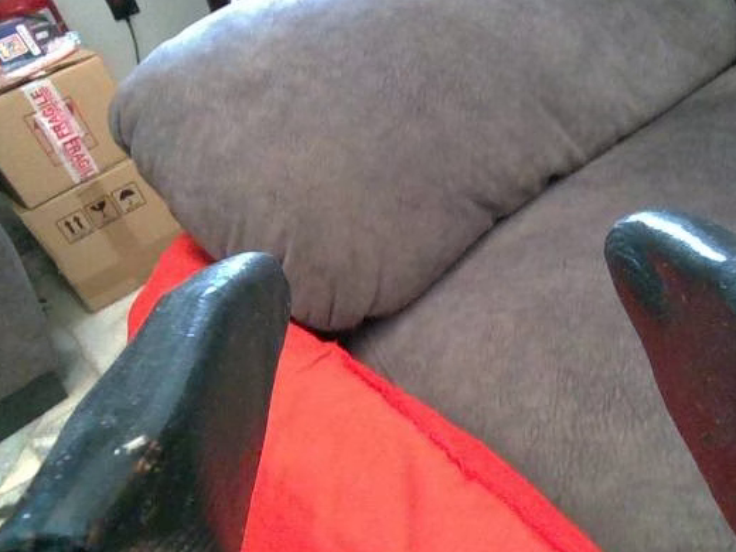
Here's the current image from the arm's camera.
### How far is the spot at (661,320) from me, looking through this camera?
about 87 mm

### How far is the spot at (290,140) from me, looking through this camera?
about 341 mm

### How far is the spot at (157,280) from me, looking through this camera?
about 411 mm

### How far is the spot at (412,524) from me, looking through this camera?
about 240 mm

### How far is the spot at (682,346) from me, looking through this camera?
about 81 mm

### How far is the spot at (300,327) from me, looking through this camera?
about 357 mm

